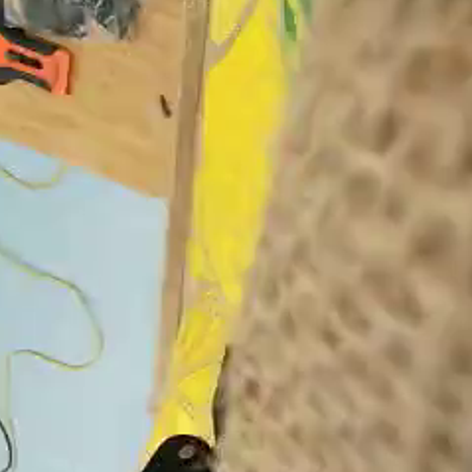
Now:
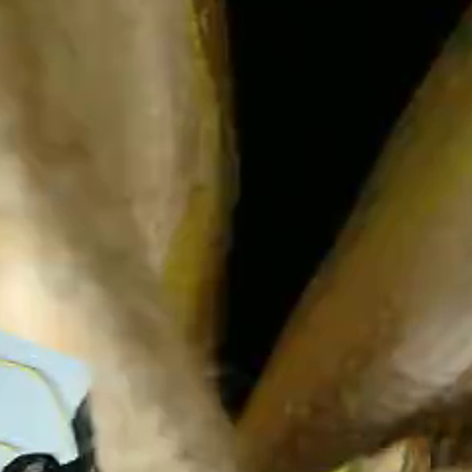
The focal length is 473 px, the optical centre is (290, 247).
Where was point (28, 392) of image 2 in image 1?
[62, 304]
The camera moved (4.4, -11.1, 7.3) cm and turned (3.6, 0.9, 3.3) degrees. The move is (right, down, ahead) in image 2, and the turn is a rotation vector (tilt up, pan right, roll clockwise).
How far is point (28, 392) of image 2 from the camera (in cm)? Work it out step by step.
Match in image 1: (62, 304)
Lens distortion: small
Corrected for the turn = (62, 304) rotated by (-3.6, -0.9, -3.3) degrees = (55, 349)
Parallax in y = 349 - 392 = -43 px
Pixels from centre = 349 - 247 = 102 px
Depth = (focal length * move down - pixels from centre * move ahead) / parallax = (473 * (-11.1) - 102 * 7.3) / (-43) = (-5250.3 - 744.6) / (-43) = -5994.9 / (-43) = 139.4 cm
